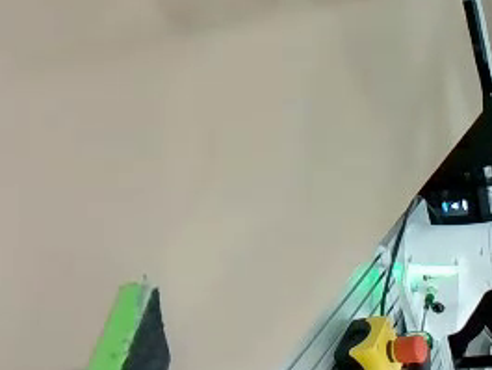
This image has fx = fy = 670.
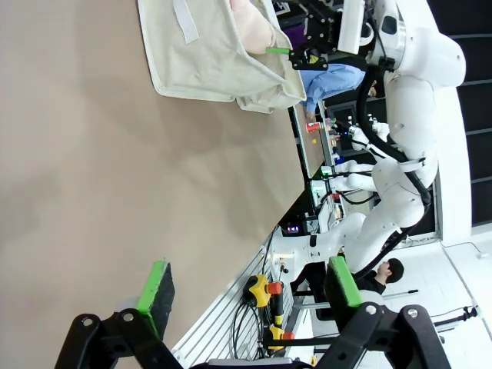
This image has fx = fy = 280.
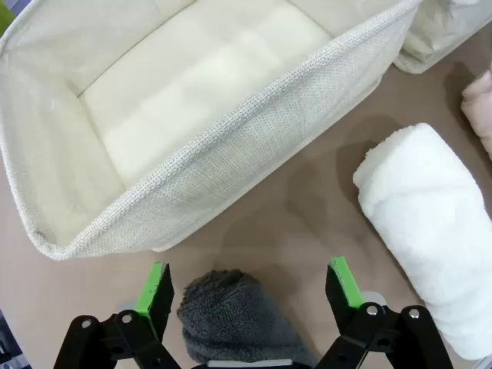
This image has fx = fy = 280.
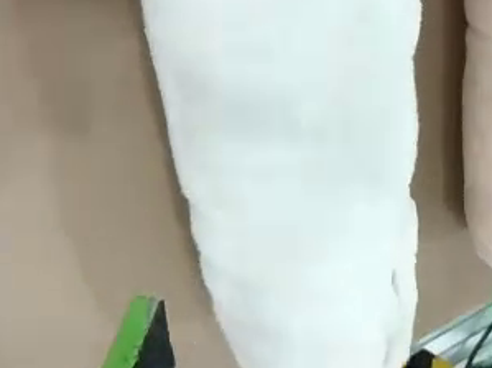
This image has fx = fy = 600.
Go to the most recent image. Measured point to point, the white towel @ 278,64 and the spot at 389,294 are 93 mm apart.
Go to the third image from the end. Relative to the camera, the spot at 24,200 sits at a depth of 177 mm.
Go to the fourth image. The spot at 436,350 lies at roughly 596 mm from the camera.
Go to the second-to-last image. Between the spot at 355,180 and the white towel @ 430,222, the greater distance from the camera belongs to the spot at 355,180.
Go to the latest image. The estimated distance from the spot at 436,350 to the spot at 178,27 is 534 mm.
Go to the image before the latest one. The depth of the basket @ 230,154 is 133 mm.
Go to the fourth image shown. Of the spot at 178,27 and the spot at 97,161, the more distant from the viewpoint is the spot at 97,161.
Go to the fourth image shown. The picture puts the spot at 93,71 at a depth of 209 mm.
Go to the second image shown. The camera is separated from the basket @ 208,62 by 335 mm.
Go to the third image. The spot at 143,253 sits 252 mm from the camera.
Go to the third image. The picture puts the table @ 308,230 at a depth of 236 mm.
